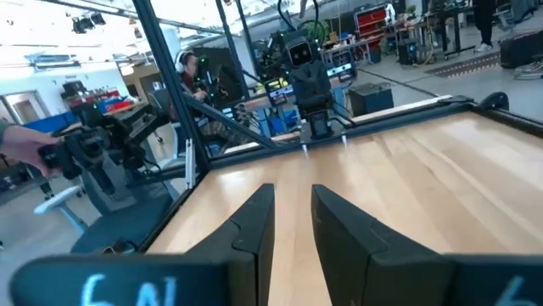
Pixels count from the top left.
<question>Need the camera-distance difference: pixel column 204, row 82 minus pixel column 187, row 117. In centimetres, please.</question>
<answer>138.8 cm</answer>
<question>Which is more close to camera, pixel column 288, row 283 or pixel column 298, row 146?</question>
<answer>pixel column 288, row 283</answer>
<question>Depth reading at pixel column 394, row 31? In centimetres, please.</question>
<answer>471.1 cm</answer>
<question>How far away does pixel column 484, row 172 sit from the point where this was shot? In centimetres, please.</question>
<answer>42.1 cm</answer>
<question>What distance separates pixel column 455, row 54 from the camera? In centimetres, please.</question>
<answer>442.9 cm</answer>
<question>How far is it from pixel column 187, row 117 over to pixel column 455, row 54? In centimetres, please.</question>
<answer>508.6 cm</answer>
